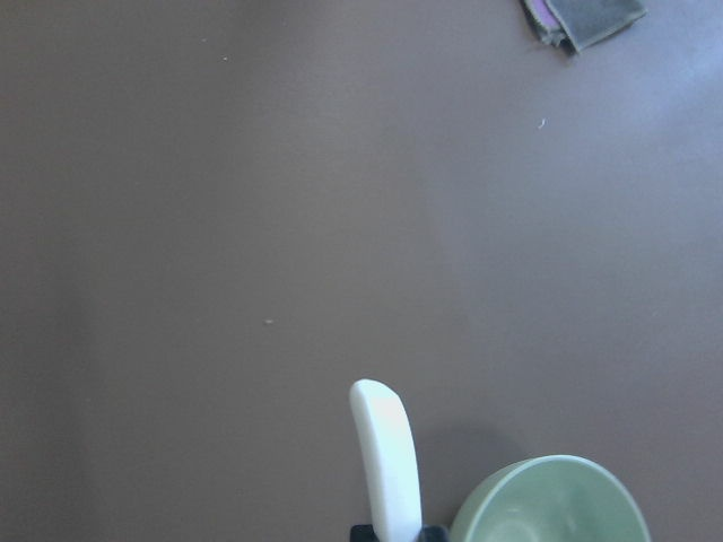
Depth to the bowl located at (552, 507), please. I need it in meters. Just the number. -> 0.316
Is point (164, 322) less than 0.1 metres out from the lens? Yes or no? -> no
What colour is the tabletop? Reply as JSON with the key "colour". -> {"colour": "brown"}
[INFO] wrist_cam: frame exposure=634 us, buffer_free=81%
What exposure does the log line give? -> The exposure is 634 us.
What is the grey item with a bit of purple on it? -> It looks like a folded piece of cloth.
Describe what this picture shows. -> A white gripper finger and a pale green cup are at the bottom of a mostly bare brown surface, with a folded grey and purple cloth at the top.
At what distance from the camera does point (595, 308) appear, in meters? Just the number. -> 0.415
